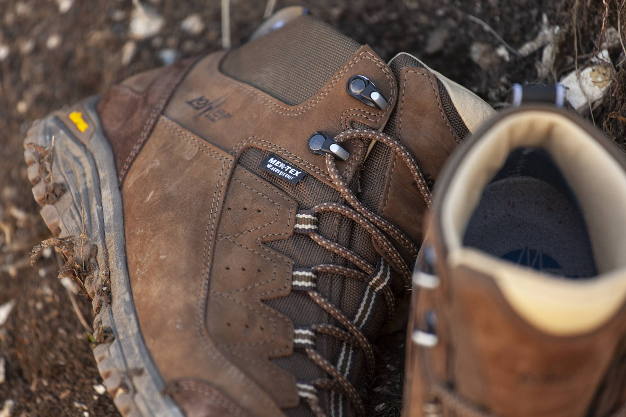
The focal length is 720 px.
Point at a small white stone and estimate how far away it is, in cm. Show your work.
Position in the image: (587, 84)
Edges: (567, 100), (610, 68)
Apparent size = √((610 − 567)² + (100 − 68)²) = 54 px
Physical size ≈ 3.5 cm
Distance = focal length × physical size ÷ apparent size = 720 × 3.5 ÷ 54 = 46.7 cm
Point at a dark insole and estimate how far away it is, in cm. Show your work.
Position in the image: (531, 227)
Edges: (480, 203), (592, 256)
Apparent size = √((592 − 480)² + (256 − 203)²) = 124 px
Physical size ≈ 6.5 cm
Distance = focal length × physical size ÷ apparent size = 720 × 6.5 ÷ 124 = 37.7 cm
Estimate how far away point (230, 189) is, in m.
0.412
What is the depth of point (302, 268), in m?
0.399
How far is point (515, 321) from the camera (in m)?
0.288
